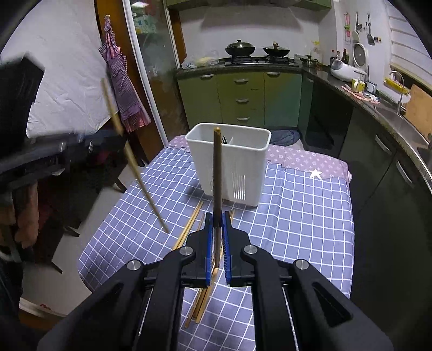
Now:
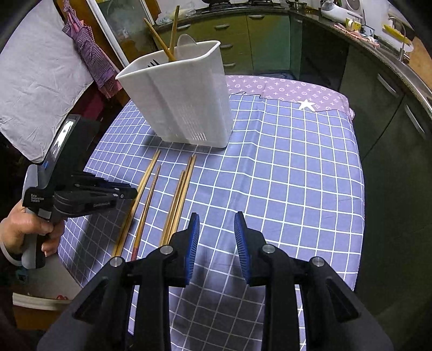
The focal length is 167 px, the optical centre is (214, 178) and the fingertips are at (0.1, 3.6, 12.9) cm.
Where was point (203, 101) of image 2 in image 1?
[253, 175]
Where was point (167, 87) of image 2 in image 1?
[229, 160]
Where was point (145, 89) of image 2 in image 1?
[209, 155]
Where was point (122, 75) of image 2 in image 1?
[191, 139]
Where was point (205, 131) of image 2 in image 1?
[246, 194]
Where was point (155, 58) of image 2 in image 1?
[214, 129]
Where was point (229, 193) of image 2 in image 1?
[260, 240]
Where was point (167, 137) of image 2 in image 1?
[211, 192]
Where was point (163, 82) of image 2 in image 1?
[227, 156]
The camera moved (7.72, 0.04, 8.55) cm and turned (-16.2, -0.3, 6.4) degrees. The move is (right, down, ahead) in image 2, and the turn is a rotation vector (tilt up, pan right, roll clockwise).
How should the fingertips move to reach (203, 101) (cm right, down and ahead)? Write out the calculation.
Same point in image 1: (253, 175)
Lens distortion: small
Without the rotation = (253, 175) rotated by (16.2, 0.3, -6.4) degrees = (253, 122)
Shift in x = 253 - 203 = 50 px
Pixels from centre = 253 - 214 = 39 px
Depth = (focal length * move right - pixels from centre * move ahead) / shift = (167 * 7.72 - 39 * 8.55) / 50 = (1289.24 - 333.45) / 50 = 955.79 / 50 = 19.1 cm
Right of the camera ~ -1.4 cm
Down from the camera ~ -9.5 cm
Offset = (right, down, depth) - fingertips = (-1.4, -9.5, 19.1) - (0.1, 3.6, 12.9) = (-1.5, -13.1, 6.2) cm
Between the fingers? no
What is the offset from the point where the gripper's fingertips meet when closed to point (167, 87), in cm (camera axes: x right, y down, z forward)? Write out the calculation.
Same point in image 1: (229, 160)
Lens distortion: too large to triangulate
Estimated depth ~ 17.2 cm
Right of the camera ~ -5.6 cm
Down from the camera ~ -10.8 cm
Offset = (right, down, depth) - fingertips = (-5.6, -10.8, 17.2) - (0.1, 3.6, 12.9) = (-5.7, -14.4, 4.3) cm
Between the fingers? no
